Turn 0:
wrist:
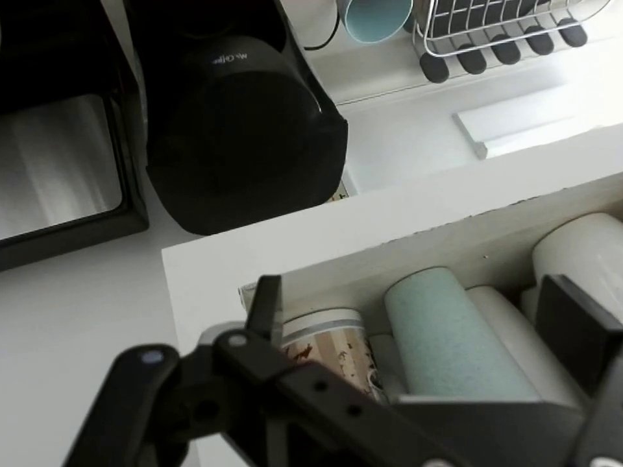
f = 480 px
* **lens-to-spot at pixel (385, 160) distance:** 75 cm.
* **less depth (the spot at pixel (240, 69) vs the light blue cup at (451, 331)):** The light blue cup at (451, 331).
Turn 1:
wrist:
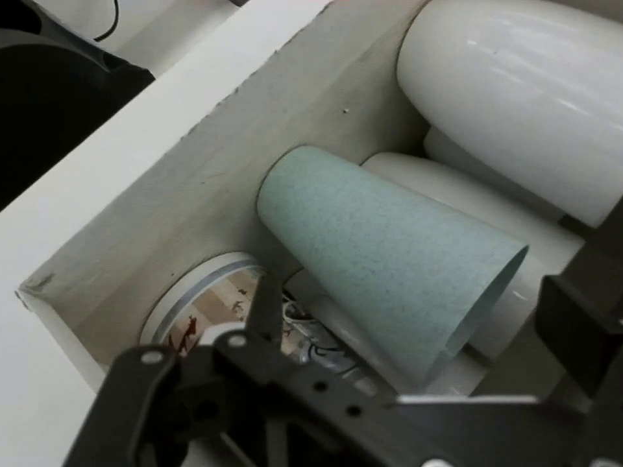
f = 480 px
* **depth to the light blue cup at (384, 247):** 21 cm.
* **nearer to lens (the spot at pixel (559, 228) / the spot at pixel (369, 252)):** The spot at pixel (369, 252).
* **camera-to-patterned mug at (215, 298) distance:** 25 cm.
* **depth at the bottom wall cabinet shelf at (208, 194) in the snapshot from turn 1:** 24 cm.
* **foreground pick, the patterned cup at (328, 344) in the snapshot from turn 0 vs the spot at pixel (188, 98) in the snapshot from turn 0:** The patterned cup at (328, 344) in the snapshot from turn 0.
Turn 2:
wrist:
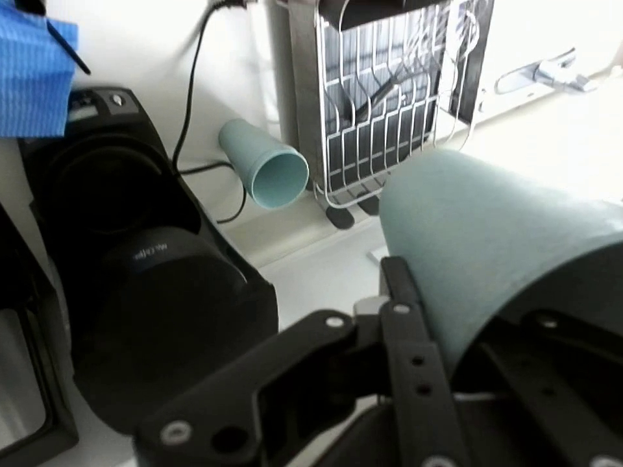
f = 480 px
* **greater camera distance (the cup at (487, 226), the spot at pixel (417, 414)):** The cup at (487, 226).
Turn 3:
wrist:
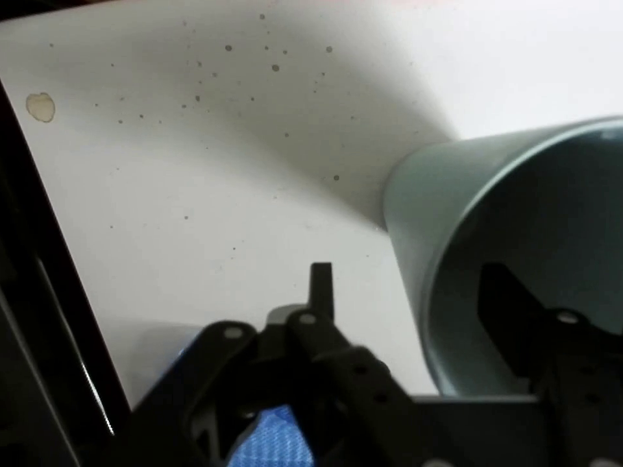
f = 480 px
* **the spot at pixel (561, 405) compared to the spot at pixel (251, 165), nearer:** The spot at pixel (561, 405).
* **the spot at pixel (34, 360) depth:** 22 cm.
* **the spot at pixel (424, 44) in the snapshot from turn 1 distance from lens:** 28 cm.
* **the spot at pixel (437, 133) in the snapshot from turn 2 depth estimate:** 96 cm.
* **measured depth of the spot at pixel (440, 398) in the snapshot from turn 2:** 9 cm.
